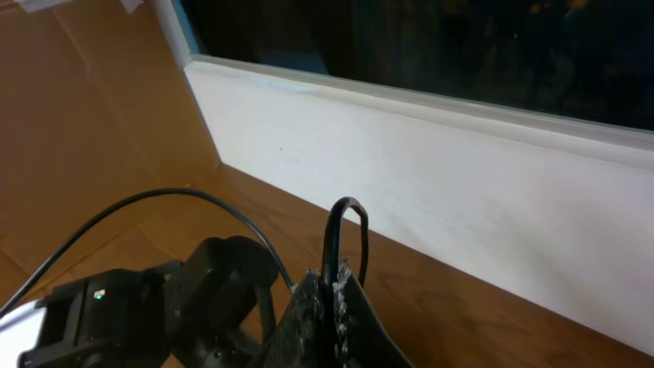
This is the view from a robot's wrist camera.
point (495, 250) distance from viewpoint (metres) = 0.64
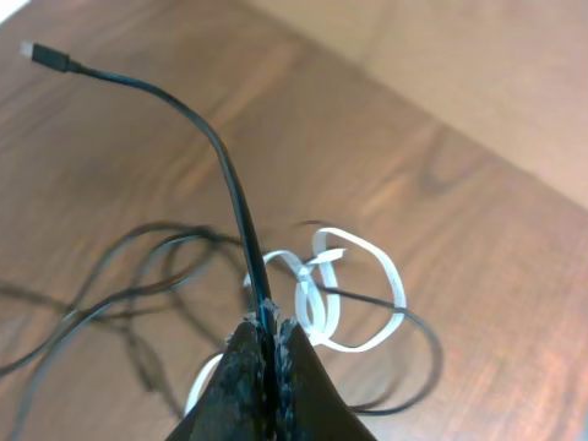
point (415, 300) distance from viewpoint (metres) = 0.42
